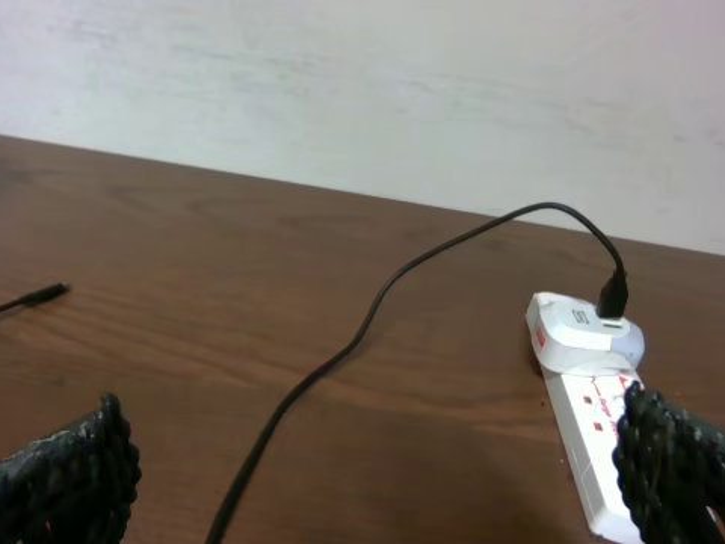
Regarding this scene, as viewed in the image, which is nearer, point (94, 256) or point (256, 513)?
point (256, 513)

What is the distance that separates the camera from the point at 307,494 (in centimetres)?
26.0

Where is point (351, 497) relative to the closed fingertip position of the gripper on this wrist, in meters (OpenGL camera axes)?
(-0.007, -0.086, -0.166)

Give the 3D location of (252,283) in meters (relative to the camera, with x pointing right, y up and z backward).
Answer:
(-0.094, -0.010, -0.423)

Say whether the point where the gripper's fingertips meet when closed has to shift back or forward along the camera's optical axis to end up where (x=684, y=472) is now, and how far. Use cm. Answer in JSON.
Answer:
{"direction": "back", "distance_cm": 2.1}

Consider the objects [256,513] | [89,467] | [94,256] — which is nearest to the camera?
[89,467]

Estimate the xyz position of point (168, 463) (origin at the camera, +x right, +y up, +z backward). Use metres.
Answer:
(-0.106, -0.104, -0.268)

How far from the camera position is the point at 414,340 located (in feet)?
1.24

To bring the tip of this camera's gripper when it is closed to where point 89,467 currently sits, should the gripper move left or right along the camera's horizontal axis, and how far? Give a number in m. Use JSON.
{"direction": "left", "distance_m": 0.047}

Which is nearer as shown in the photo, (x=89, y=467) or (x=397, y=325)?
(x=89, y=467)

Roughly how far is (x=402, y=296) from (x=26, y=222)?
364mm

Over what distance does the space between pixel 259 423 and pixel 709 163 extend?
0.57m

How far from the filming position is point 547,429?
0.32 meters

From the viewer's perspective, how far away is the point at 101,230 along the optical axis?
0.47m

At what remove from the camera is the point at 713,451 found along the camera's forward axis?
71 mm

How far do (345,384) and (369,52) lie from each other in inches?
14.75

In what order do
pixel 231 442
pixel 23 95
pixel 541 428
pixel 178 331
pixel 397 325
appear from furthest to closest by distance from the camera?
pixel 23 95 → pixel 397 325 → pixel 178 331 → pixel 541 428 → pixel 231 442

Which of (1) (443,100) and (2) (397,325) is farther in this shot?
(1) (443,100)

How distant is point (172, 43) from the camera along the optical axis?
55.0 centimetres

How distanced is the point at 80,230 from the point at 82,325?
152 mm

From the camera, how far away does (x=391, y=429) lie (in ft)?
0.99

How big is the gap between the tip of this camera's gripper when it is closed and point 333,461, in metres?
0.20

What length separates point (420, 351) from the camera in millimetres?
369

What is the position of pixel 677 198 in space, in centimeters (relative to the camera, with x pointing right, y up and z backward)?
(37.7, 8.8, -57.9)

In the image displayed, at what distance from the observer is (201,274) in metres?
0.43

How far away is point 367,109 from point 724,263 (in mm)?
444

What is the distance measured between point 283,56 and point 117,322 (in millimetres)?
345
